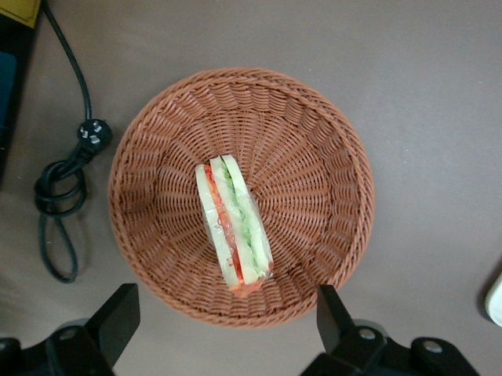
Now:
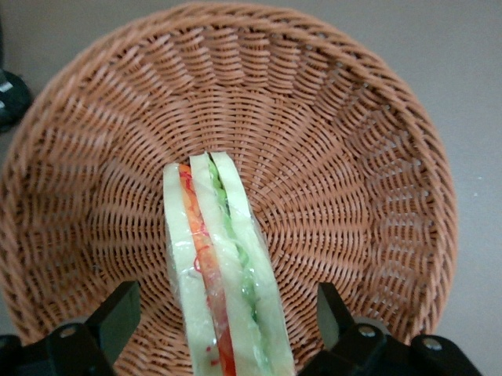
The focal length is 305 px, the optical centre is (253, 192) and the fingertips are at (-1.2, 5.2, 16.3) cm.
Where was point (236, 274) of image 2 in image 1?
[239, 224]
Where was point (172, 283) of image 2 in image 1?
[207, 234]
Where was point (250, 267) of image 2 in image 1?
[246, 220]
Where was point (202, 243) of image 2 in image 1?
[221, 210]
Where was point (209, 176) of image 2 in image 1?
[221, 171]
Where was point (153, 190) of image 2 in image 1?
[190, 181]
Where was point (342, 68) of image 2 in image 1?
[293, 98]
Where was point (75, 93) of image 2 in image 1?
[141, 132]
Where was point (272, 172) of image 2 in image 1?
[261, 163]
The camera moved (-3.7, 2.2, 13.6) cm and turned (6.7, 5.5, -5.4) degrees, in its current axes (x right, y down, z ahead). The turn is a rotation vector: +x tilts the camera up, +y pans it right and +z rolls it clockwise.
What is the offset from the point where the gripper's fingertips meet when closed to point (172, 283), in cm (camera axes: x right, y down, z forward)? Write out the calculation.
Match in image 1: (207, 234)
Lens distortion: small
Corrected for the turn = (207, 234) rotated by (-6.7, -5.5, 5.4) degrees = (169, 266)
Shift in y = 266 - 283 = -17 px
Pixels from centre = 266 - 192 = 74 px
Depth = (focal length * move down - pixels from centre * move ahead) / shift = (305 * 2.2 - 74 * 13.6) / (-17) = (671 - 1006.4) / (-17) = -335.4 / (-17) = 19.7 cm
Right of the camera = (x - centre x) * depth / focal length = (172 - 253) * 19.7 / 305 = -5.2 cm
Down from the camera = (y - centre y) * depth / focal length = (283 - 192) * 19.7 / 305 = 5.9 cm
From the fingertips = (right, down, depth) - fingertips = (-5.2, 5.9, 19.7) - (-1.2, 5.2, 16.3) = (-4.0, 0.7, 3.4) cm
Is that point where the fingertips would close? no
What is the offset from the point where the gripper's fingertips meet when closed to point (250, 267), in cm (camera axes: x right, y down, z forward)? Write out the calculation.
Match in image 1: (246, 220)
Lens distortion: small
Corrected for the turn = (246, 220) rotated by (-6.7, -5.5, 5.4) degrees = (212, 255)
Shift in x = 212 - 250 = -38 px
Pixels from centre = 212 - 253 = -41 px
Depth = (focal length * move right - pixels from centre * move ahead) / shift = (305 * (-3.7) - (-41) * 13.6) / (-38) = (-1128.5 - (-557.6)) / (-38) = -570.9 / (-38) = 15.0 cm
Right of the camera = (x - centre x) * depth / focal length = (250 - 253) * 15.0 / 305 = -0.1 cm
Down from the camera = (y - centre y) * depth / focal length = (267 - 192) * 15.0 / 305 = 3.7 cm
From the fingertips = (right, down, depth) - fingertips = (-0.1, 3.7, 15.0) - (-1.2, 5.2, 16.3) = (1.1, -1.5, -1.3) cm
Is that point where the fingertips would close? maybe
